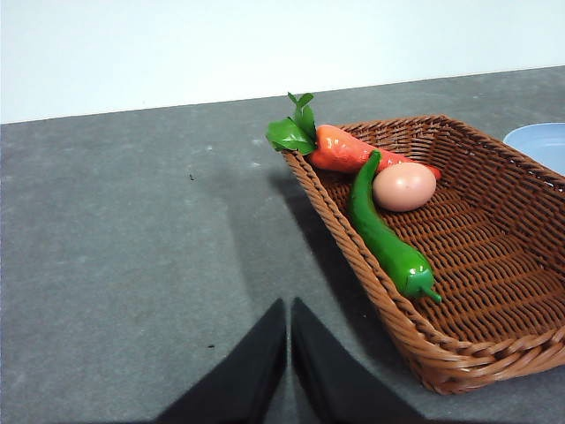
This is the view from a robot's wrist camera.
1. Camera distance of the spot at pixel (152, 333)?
28.2 centimeters, roughly.
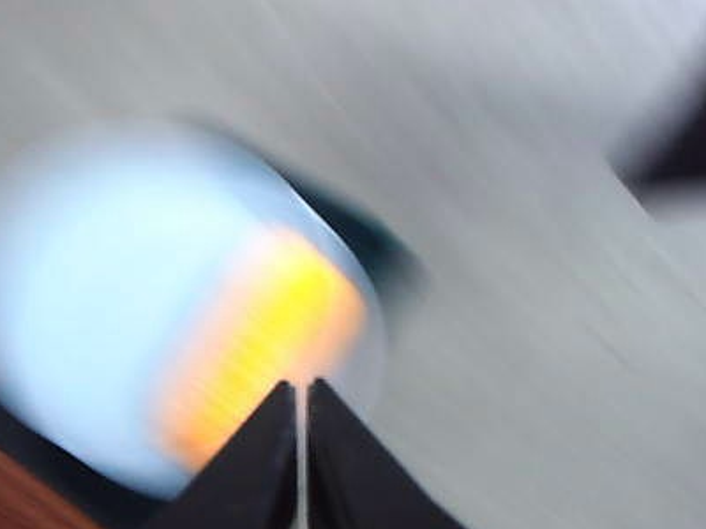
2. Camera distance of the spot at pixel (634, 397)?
48.8 centimeters, roughly.
